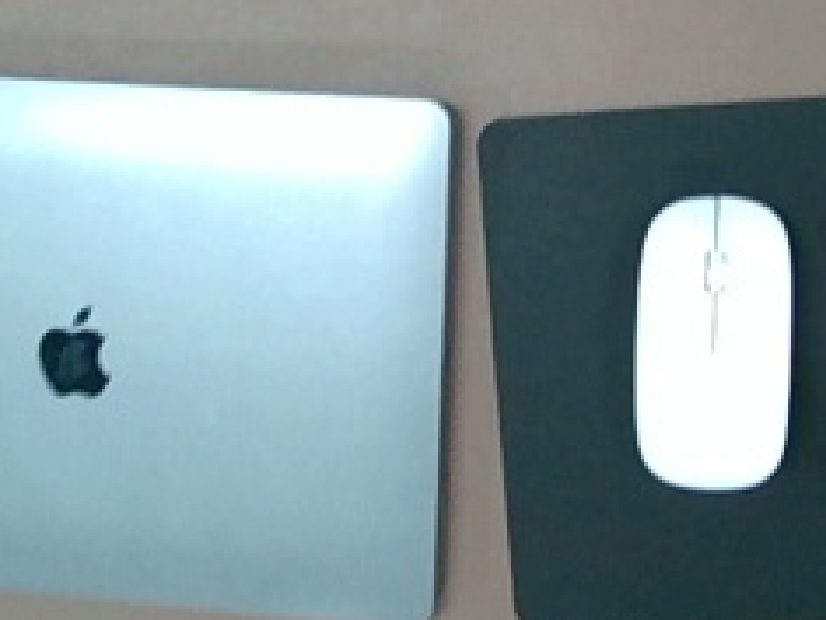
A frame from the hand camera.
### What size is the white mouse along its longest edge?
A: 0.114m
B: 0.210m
A

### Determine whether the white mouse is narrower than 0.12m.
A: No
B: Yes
B

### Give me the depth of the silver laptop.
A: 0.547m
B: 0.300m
A

